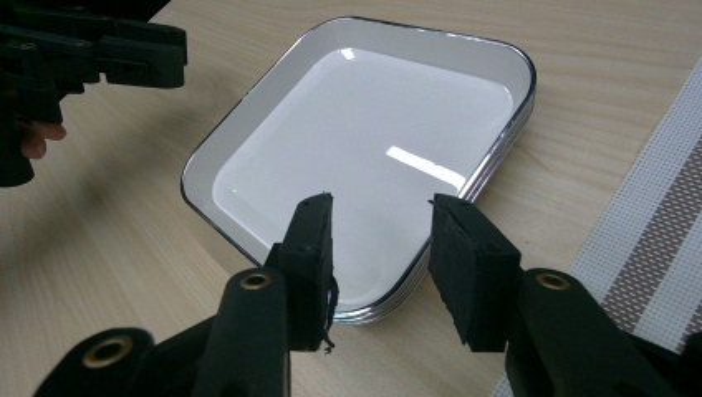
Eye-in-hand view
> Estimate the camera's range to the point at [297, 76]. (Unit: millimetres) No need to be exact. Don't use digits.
Two hundred thirty-nine millimetres
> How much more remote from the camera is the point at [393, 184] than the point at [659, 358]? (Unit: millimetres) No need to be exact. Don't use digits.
One hundred twenty-eight millimetres
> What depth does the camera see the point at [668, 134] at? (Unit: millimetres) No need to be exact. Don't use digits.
One hundred fifty millimetres
